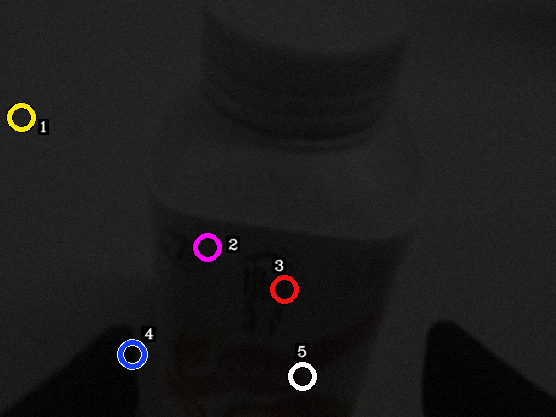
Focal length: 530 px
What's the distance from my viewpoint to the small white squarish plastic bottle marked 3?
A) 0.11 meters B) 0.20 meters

A) 0.11 meters

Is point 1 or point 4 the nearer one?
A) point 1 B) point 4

B) point 4

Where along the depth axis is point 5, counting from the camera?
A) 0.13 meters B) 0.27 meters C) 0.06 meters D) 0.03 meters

A) 0.13 meters

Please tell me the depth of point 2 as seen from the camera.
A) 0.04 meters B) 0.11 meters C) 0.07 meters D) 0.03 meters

B) 0.11 meters

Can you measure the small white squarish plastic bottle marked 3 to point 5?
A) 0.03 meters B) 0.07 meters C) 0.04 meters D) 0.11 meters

A) 0.03 meters

